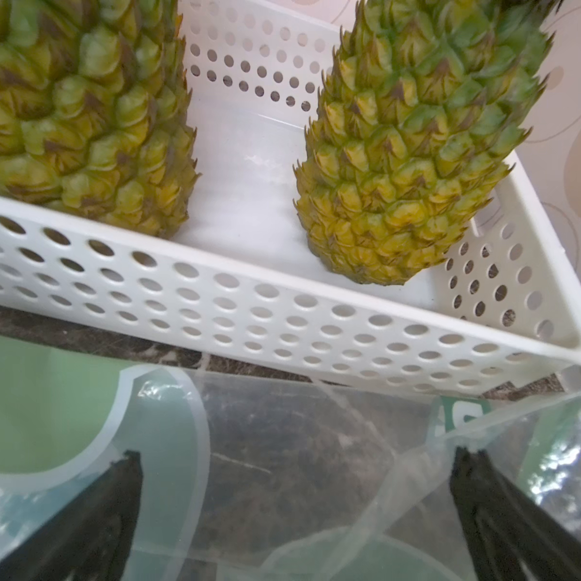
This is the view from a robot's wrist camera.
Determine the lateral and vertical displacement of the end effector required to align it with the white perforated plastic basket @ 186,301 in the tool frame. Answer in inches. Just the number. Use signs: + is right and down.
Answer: -1.8, -1.0
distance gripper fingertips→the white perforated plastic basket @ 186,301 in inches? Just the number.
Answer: 2.9
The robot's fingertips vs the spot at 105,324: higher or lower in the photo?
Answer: lower
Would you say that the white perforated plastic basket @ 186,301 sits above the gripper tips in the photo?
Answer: yes
